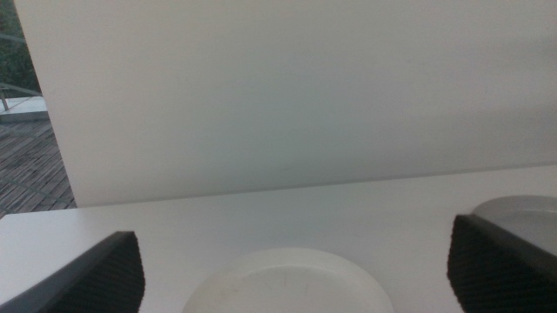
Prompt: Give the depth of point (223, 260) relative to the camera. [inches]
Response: 17.9 in

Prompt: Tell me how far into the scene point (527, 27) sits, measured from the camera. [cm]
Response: 58.6 cm

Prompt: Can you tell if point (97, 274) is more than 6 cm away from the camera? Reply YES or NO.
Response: YES

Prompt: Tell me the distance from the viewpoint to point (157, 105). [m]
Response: 0.597 m

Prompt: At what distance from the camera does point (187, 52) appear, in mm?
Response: 568 mm

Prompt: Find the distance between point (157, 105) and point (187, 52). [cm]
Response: 9.4 cm

